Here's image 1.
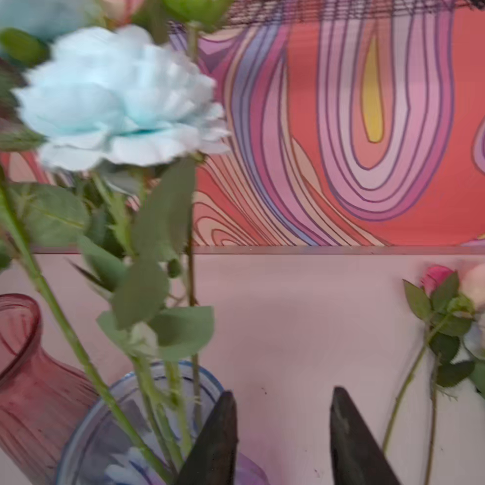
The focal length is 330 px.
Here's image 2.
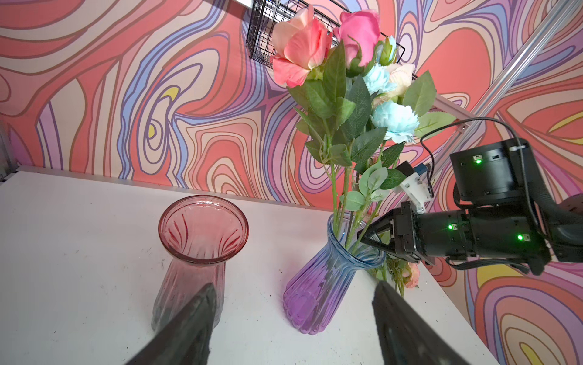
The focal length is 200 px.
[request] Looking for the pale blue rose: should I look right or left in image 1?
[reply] left
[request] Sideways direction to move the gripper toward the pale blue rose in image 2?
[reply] right
